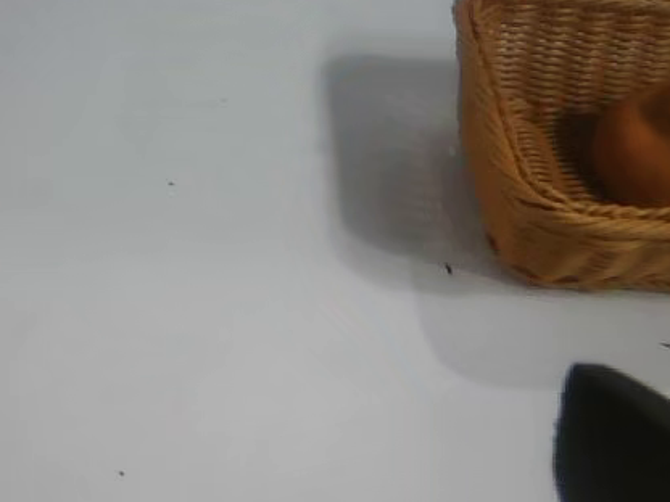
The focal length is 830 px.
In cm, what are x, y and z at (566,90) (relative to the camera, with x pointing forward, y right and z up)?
(55.2, 14.9, 10.4)

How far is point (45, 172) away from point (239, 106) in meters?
0.132

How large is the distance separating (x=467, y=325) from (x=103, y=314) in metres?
0.195

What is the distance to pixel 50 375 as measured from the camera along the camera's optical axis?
15.68 inches

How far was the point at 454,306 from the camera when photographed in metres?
0.465

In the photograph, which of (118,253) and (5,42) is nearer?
(118,253)

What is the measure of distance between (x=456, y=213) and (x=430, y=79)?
0.402 feet

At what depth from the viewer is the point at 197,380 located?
41.0 cm

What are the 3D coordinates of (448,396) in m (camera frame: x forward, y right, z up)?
(0.429, 0.057, -0.074)

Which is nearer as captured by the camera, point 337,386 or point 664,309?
point 337,386

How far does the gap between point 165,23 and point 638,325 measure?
0.365 meters

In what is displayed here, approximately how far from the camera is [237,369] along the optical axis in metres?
0.418

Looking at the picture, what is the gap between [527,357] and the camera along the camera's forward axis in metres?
0.451

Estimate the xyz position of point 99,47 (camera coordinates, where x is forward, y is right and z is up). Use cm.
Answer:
(55.2, -15.9, 13.7)

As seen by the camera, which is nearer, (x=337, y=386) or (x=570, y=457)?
(x=570, y=457)

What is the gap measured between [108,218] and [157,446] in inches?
5.63

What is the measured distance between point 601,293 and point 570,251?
0.081 meters

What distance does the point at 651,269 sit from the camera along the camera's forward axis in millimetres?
434

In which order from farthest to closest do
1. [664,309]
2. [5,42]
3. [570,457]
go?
[5,42]
[664,309]
[570,457]

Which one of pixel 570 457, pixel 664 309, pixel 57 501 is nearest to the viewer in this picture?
pixel 570 457

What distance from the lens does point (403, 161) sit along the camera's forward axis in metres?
0.530

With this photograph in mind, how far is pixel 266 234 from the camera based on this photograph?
47.6 centimetres

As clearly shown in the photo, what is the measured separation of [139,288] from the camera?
0.438 meters
